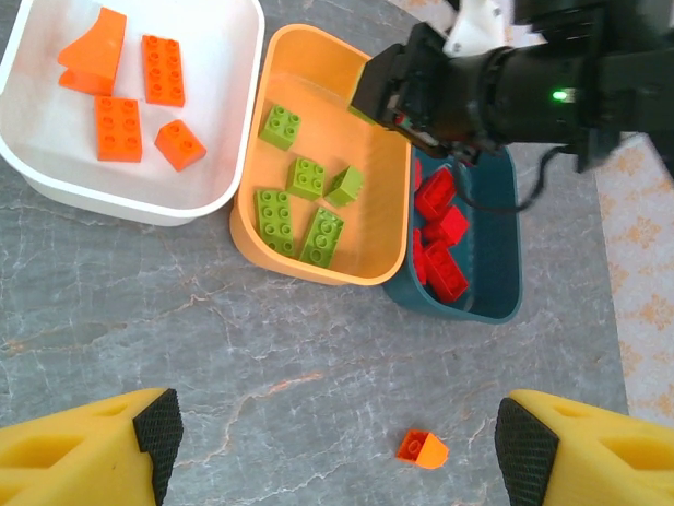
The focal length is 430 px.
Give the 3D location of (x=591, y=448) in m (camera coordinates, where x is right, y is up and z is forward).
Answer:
(0.039, -0.030, 0.066)

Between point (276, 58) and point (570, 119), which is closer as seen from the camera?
point (570, 119)

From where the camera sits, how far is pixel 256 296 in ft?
1.263

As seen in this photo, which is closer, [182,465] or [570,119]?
[570,119]

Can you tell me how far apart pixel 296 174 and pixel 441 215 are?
18.4 cm

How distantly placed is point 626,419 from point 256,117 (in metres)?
0.335

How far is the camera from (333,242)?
0.428m

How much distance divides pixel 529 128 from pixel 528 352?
398mm

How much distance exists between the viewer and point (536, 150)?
0.696m

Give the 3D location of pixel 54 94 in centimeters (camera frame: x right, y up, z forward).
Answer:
(-22.5, 12.6, 33.5)

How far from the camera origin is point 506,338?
54.2 centimetres

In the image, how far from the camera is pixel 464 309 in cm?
51.2

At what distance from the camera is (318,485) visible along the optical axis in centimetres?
37.1

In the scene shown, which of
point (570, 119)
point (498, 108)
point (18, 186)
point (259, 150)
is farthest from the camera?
point (259, 150)

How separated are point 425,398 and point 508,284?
16.1 cm

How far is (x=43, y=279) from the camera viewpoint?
305mm

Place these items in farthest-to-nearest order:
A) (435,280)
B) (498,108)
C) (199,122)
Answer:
(435,280), (199,122), (498,108)

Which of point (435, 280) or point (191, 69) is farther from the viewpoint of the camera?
point (435, 280)

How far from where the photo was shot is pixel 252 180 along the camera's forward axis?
1.338 ft

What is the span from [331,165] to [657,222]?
61.2 cm

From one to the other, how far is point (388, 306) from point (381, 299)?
0.034 feet

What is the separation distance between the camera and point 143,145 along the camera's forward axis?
363 mm

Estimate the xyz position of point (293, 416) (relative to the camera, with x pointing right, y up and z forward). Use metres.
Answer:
(-0.038, -0.143, 0.375)
